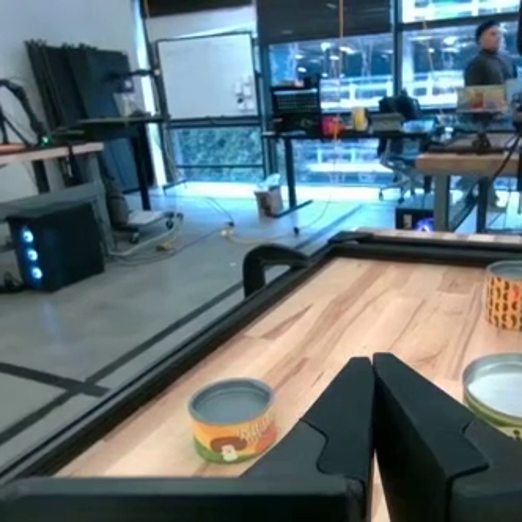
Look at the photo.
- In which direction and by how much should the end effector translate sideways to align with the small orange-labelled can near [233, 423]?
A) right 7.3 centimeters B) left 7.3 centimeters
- B)
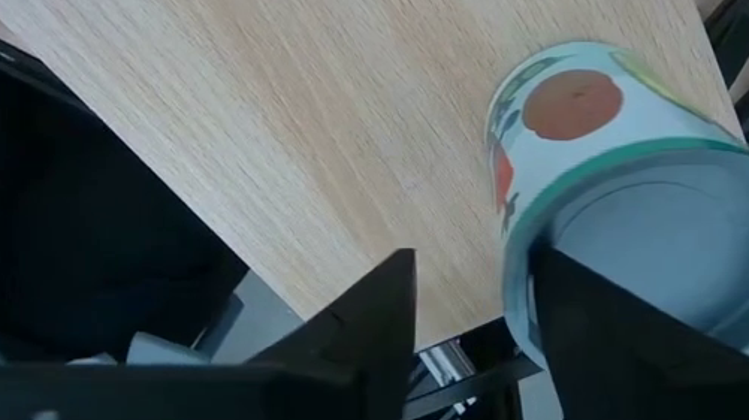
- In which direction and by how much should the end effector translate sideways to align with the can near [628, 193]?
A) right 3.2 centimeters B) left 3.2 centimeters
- A)
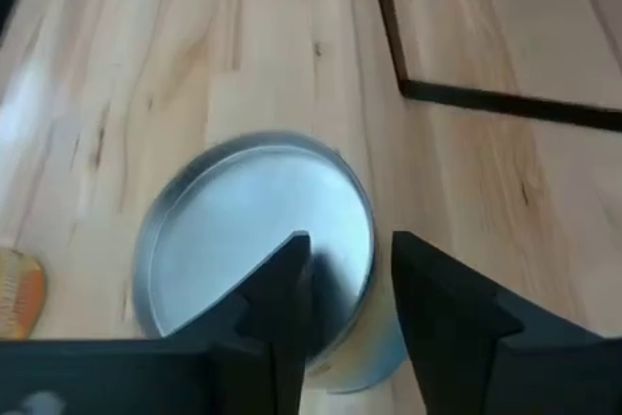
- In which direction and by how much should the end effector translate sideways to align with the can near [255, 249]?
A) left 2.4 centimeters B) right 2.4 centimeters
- A)
